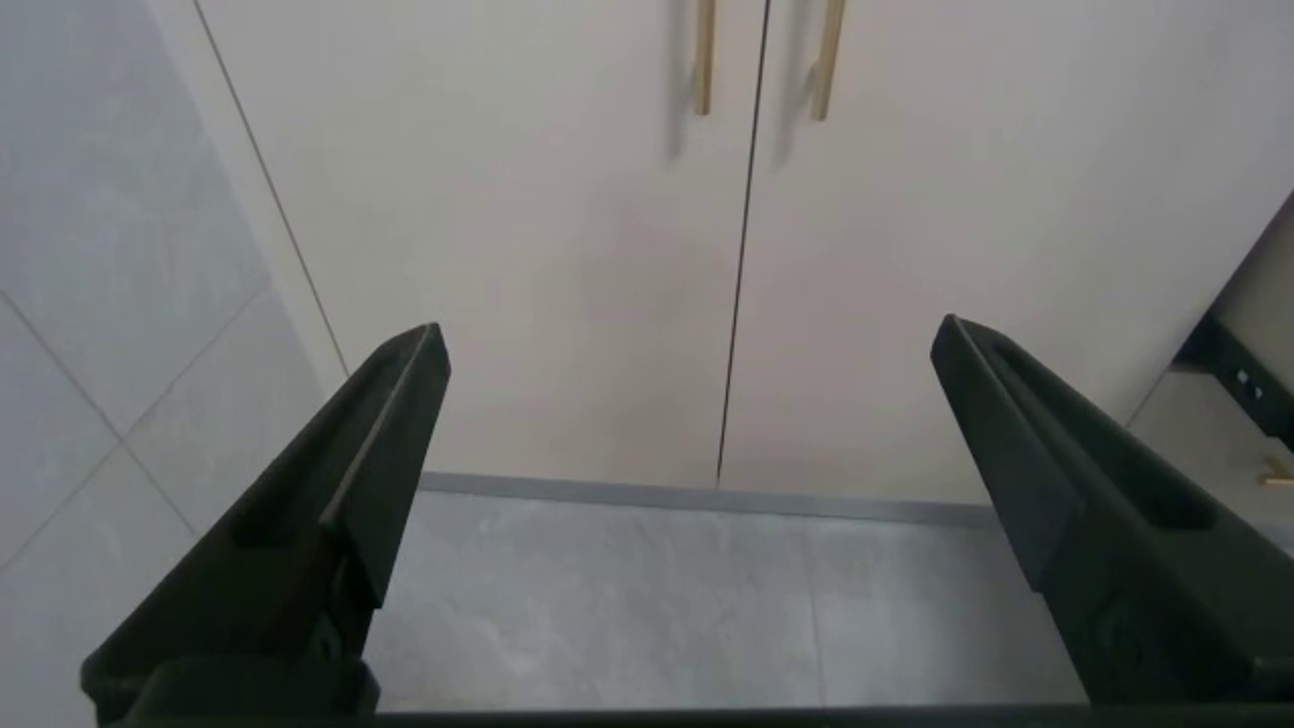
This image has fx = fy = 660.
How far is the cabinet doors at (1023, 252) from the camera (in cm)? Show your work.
Real span ≈ 40.2 cm
Endpoints: (745, 252), (1246, 252)
Span in pixels = 1246 - 745 = 501 px
Distance = focal length * real span / span in pixels = 660 * 40.2 / 501 = 53.0 cm
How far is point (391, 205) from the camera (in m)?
0.544
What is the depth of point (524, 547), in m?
0.859
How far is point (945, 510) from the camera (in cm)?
87.4
